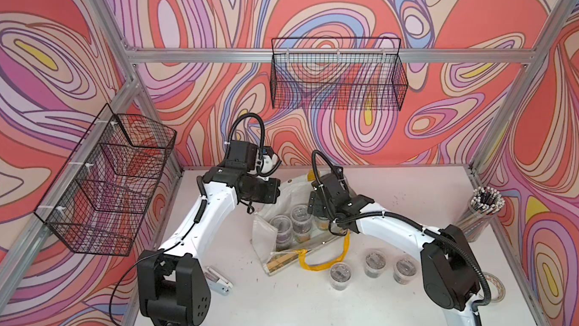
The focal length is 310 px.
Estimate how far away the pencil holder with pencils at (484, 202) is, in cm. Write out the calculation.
True size ≈ 10.3 cm
Edges: (471, 215), (496, 190)
Size in pixels = sqrt((496 - 471)^2 + (215 - 190)^2) = 35 px
Depth = focal length * true size / size in pixels = 310 * 10.3 / 35 = 91.2 cm
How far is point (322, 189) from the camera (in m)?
0.751
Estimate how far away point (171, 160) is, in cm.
118.9
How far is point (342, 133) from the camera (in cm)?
115.3
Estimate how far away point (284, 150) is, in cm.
119.5
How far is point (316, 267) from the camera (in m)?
0.924
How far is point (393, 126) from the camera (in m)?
1.132
